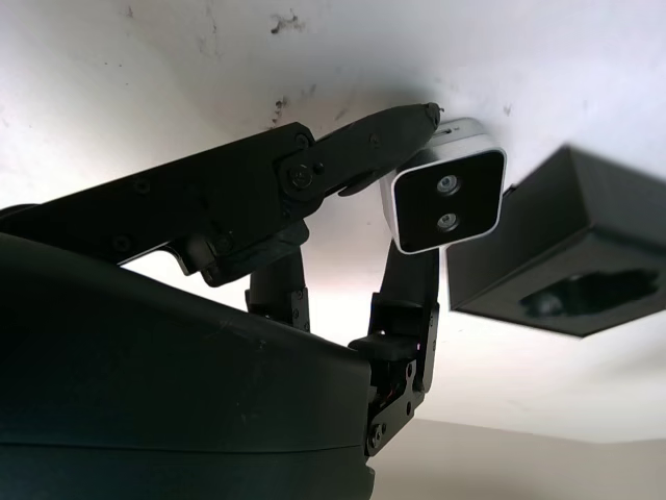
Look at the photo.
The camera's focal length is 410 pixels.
Not the pixel distance, the real one: how far is pixel (490, 402) from pixel (626, 461)? (in inches) Tell me briefly.
The distance is about 23.1 inches.
Where along the depth axis is pixel (490, 402), counting from the camera? (in inches) Tell me briefly.
Depth: 22.6 inches.
How far away does pixel (573, 383) sit from the point where this was shot? (in inches) Tell me briefly.
Looks like 17.9 inches.
